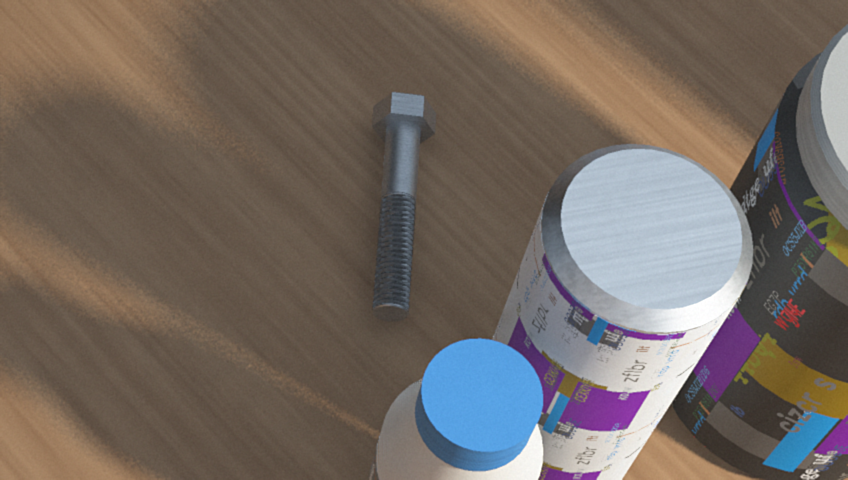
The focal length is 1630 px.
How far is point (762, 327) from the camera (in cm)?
44.9
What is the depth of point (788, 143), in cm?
41.9
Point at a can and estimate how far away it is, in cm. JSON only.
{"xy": [622, 299], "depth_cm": 38.5}
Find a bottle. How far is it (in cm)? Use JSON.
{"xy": [465, 419], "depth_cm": 39.3}
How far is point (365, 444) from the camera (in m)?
0.503
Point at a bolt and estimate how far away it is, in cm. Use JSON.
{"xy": [398, 197], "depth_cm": 53.2}
